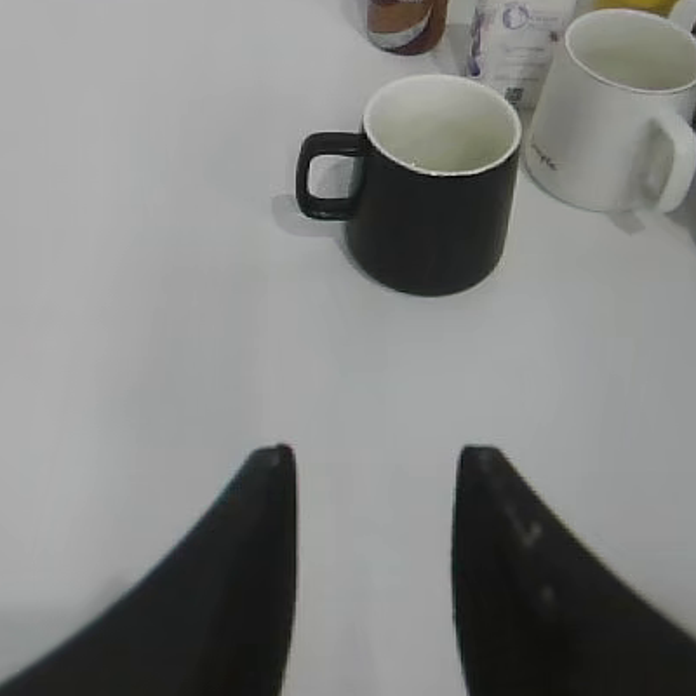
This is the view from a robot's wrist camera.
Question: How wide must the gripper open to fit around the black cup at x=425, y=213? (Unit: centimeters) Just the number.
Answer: 10.9

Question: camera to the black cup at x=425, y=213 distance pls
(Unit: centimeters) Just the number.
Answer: 41.2

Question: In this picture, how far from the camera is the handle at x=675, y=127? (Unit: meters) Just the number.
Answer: 0.450

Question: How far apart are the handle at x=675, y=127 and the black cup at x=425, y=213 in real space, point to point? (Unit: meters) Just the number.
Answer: 0.147

